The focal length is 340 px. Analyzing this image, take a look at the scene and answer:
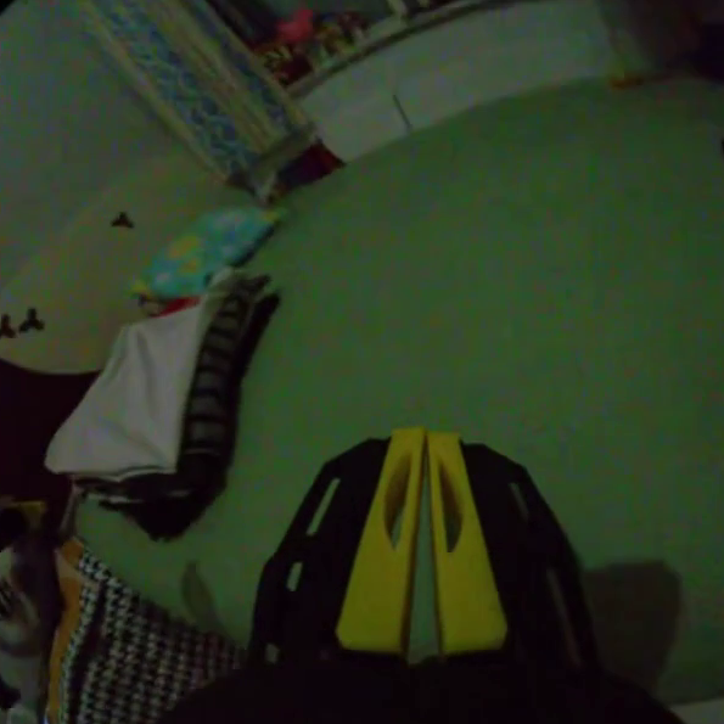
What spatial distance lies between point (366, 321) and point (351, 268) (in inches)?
6.59

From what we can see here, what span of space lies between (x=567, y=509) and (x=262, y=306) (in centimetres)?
58.8

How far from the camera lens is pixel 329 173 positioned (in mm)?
1637

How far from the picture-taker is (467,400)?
24.9cm

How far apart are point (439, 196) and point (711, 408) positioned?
20.13 inches

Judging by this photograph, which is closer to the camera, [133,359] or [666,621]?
[666,621]

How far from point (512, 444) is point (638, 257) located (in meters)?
0.209

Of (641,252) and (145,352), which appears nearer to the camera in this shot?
(641,252)

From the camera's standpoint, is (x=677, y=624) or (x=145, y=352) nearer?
(x=677, y=624)

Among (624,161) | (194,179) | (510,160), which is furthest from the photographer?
(194,179)

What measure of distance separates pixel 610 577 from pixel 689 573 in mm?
46

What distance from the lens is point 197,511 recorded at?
15.72 inches

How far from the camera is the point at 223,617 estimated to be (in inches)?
10.73

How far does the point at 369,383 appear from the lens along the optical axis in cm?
32.6

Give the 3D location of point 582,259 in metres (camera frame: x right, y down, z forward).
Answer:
(0.194, -0.105, 0.271)

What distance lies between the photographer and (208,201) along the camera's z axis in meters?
1.584

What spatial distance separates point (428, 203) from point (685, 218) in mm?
387

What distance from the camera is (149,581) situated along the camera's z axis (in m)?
0.413

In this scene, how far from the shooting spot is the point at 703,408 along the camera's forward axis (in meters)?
0.139

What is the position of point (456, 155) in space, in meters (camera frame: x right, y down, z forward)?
(0.186, -0.474, 0.696)

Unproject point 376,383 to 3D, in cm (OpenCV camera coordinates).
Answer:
(1.3, 2.0, 32.0)

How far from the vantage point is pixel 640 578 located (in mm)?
112

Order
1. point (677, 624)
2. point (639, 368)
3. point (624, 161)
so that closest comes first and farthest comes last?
1. point (677, 624)
2. point (639, 368)
3. point (624, 161)
